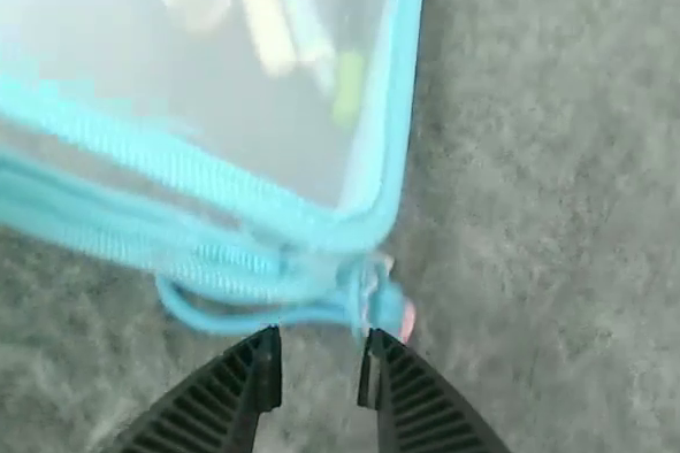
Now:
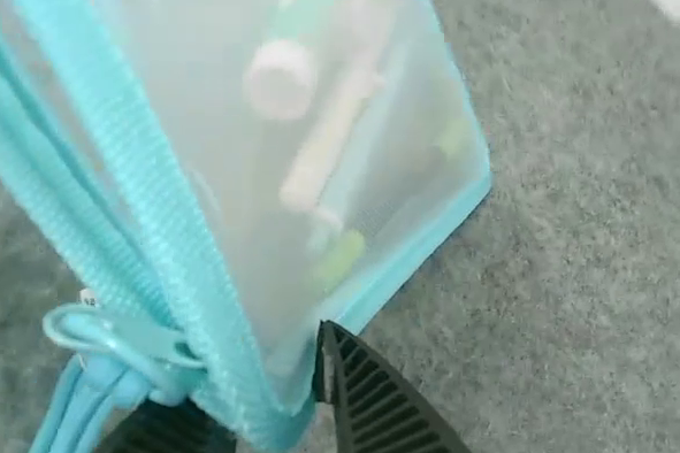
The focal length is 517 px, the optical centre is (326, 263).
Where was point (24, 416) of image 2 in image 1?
[131, 373]
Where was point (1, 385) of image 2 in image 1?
[105, 346]
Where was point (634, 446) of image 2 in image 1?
out of view
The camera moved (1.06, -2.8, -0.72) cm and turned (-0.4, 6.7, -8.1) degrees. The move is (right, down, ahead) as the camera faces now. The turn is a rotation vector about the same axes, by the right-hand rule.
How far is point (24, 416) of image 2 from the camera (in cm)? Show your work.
Match in image 1: (131, 373)
Lens distortion: small
With the camera's turn undone = (131, 373) rotated by (0.4, -6.7, 8.1) degrees = (44, 341)
Shift in y = 341 - 416 = -75 px
Pixels from centre = 341 - 263 = 78 px
Depth = (focal length * move down - pixels from centre * move ahead) / shift = (517 * (-2.8) - 78 * (-0.72)) / (-75) = (-1447.6 - (-56.16)) / (-75) = -1391.44 / (-75) = 18.6 cm
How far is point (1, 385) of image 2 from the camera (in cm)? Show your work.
Match in image 1: (105, 346)
Lens distortion: small
With the camera's turn undone = (105, 346) rotated by (0.4, -6.7, 8.1) degrees = (20, 309)
Shift in y = 309 - 385 = -76 px
Pixels from centre = 309 - 263 = 46 px
Depth = (focal length * move down - pixels from centre * move ahead) / shift = (517 * (-2.8) - 46 * (-0.72)) / (-76) = (-1447.6 - (-33.12)) / (-76) = -1414.48 / (-76) = 18.6 cm
